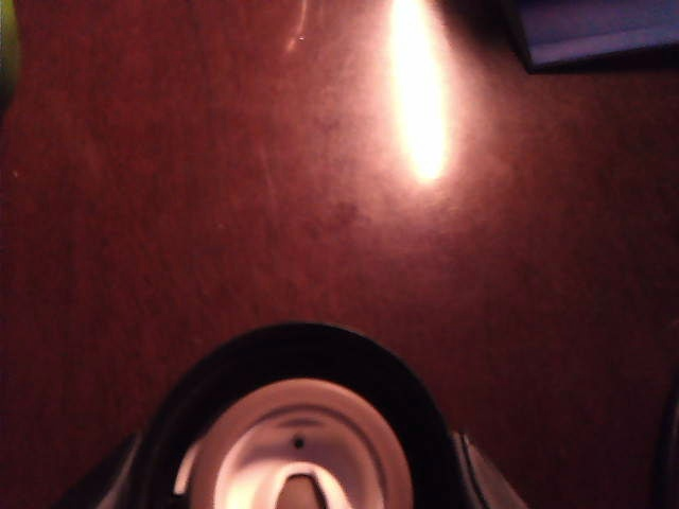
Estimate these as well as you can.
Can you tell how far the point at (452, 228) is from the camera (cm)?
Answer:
16.4
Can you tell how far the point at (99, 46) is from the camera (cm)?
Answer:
16.9
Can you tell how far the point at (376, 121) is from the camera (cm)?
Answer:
17.6
